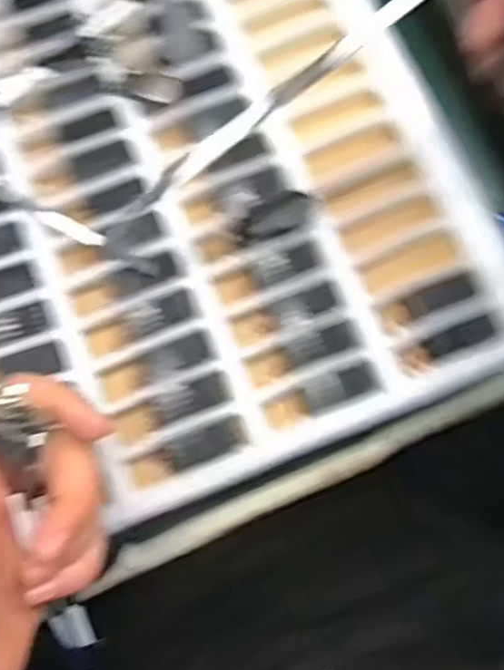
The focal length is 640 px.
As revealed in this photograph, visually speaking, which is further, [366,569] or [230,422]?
[366,569]

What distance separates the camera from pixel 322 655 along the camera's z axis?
373mm

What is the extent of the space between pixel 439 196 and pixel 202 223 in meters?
0.14

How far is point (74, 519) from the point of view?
26.9 cm

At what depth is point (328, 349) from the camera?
37.8 cm

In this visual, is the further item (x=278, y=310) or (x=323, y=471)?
(x=323, y=471)

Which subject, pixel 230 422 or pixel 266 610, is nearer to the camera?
pixel 230 422

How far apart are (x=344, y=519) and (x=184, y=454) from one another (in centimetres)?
14.1

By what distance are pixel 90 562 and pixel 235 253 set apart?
0.18 meters

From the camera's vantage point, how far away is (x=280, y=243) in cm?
37.1

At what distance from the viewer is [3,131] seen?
0.36m

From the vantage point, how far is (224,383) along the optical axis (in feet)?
1.20

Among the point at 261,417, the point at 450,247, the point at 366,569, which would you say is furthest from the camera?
the point at 366,569

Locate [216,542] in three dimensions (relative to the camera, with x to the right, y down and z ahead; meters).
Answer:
(-0.025, 0.130, 0.441)

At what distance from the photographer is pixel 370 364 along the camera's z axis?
0.38m

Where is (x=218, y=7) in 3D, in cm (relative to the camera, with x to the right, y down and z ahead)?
(-2.0, -20.9, 38.5)

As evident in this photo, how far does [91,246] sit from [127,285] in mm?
31

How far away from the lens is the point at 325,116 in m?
0.42

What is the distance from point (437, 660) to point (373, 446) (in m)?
0.13

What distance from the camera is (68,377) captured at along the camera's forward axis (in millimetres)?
358

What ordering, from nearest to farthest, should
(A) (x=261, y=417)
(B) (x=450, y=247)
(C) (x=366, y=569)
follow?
(A) (x=261, y=417) → (B) (x=450, y=247) → (C) (x=366, y=569)

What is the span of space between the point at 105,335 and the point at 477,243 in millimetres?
219

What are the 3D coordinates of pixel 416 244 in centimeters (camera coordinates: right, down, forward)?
(10.1, -5.8, 41.3)
